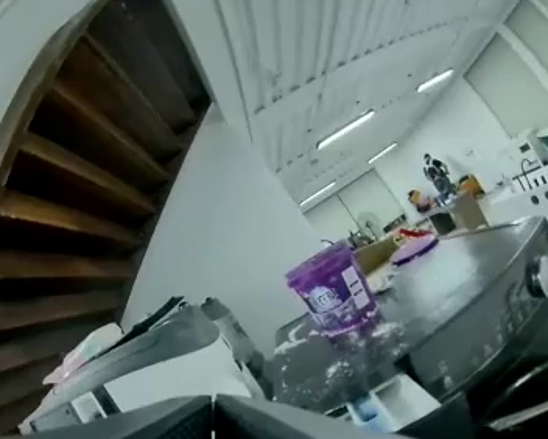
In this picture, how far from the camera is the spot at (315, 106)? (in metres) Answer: approximately 3.231 m
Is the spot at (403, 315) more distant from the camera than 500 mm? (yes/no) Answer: no
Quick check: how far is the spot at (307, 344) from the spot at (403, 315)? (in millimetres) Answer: approximately 218 mm
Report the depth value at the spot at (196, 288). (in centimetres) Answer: approximately 160.2 cm
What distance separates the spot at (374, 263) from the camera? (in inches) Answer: approximately 50.0 in
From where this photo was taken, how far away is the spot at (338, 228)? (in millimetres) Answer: approximately 5165 mm
